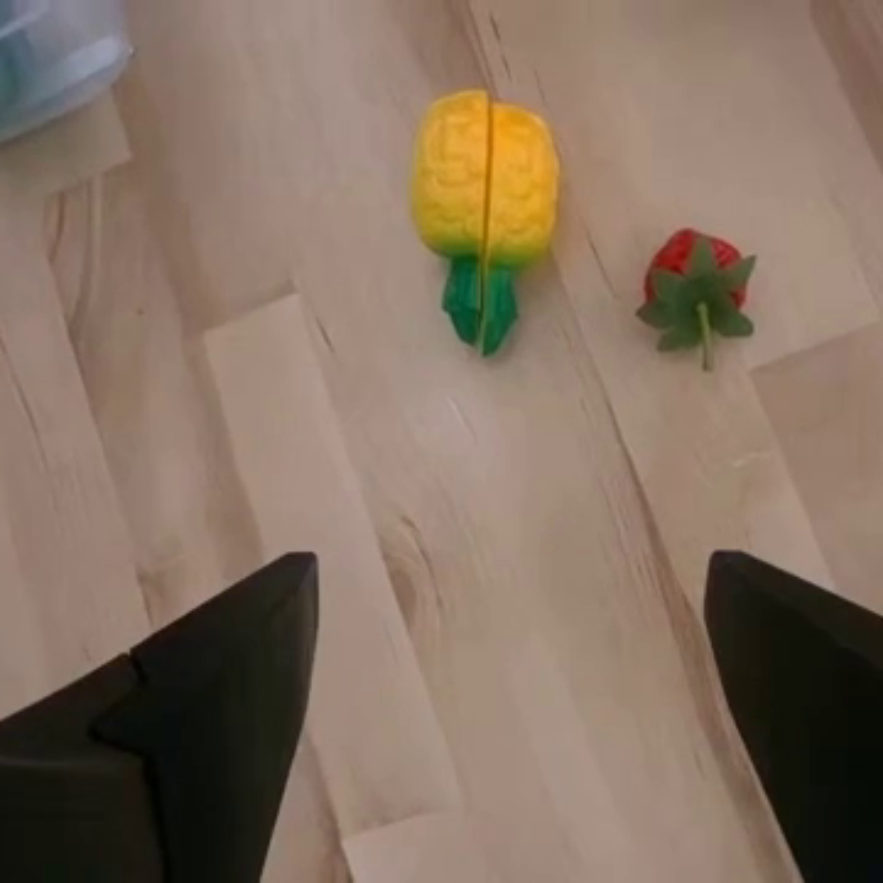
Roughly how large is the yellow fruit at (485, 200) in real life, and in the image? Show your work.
True span ≈ 8.1 cm
Edge pixels: (485, 94), (485, 354)
Span in the image = 354 - 94 = 260 px
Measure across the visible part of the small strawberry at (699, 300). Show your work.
True span ≈ 3.6 cm
Edge pixels: (678, 349), (725, 243)
Span in the image = √((725 - 678)² + (349 - 243)²) = 116 px
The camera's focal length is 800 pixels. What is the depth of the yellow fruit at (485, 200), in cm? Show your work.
Distance = focal length × true span / span in the image = 800 × 8.1 / 260 = 24.9 cm
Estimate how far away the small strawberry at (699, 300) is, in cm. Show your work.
Distance = focal length × true span / span in the image = 800 × 3.6 / 116 = 24.8 cm
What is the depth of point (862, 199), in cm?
26.6
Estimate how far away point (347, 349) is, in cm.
29.1
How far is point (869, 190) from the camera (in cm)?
26.6
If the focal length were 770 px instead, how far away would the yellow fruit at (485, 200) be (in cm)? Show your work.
Distance = focal length × true span / span in the image = 770 × 8.1 / 260 = 24.0 cm
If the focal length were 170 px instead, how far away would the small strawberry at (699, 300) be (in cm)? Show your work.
Distance = focal length × true span / span in the image = 170 × 3.6 / 116 = 5.3 cm
